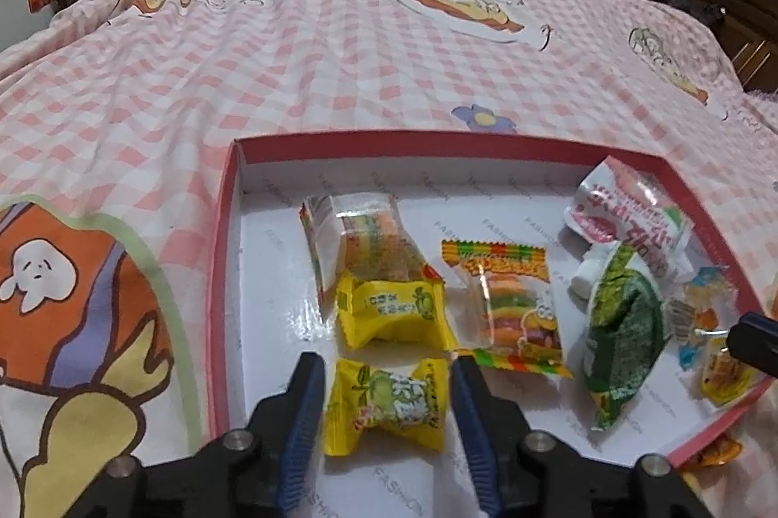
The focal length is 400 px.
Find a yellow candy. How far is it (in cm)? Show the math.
Location: (406, 312)
Edge pixels: (338, 309), (443, 312)
Size in pixels = sqrt((443 - 338)**2 + (312 - 309)**2) = 105 px
Real size ~ 3.9 cm
Depth = focal length * real size / size in pixels = 400 * 3.9 / 105 = 14.9 cm
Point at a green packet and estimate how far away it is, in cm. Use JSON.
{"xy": [627, 318], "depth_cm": 12.4}
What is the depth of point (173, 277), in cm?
13.1
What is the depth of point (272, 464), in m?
0.071
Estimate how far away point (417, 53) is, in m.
0.374
